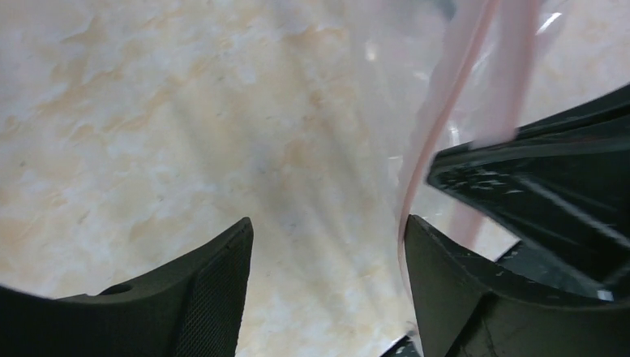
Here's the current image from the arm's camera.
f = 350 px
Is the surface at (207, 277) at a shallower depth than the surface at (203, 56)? Yes.
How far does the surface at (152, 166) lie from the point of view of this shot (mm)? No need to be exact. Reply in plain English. Looks like 236 millimetres.
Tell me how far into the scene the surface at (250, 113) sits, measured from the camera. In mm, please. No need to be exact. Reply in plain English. Roughly 260 millimetres from the viewpoint.
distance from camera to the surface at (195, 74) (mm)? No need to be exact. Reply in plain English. Around 249 millimetres.
